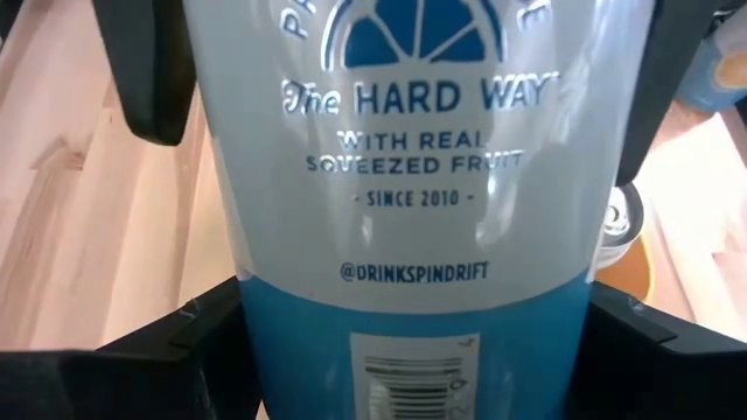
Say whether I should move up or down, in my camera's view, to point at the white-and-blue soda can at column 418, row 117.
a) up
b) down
a
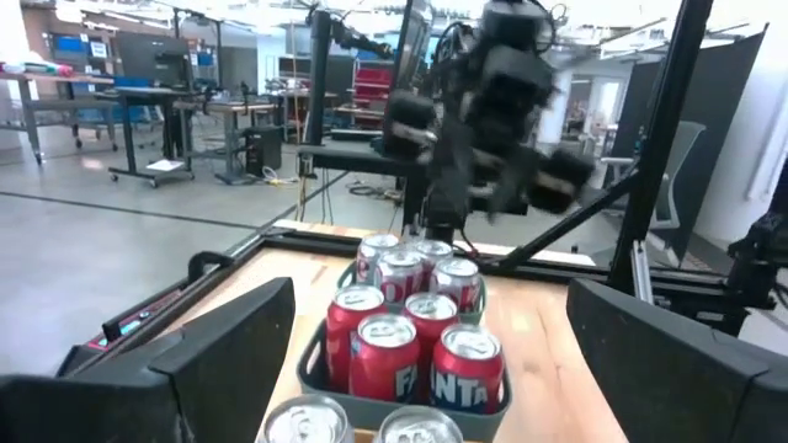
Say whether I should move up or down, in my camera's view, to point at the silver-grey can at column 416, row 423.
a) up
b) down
b
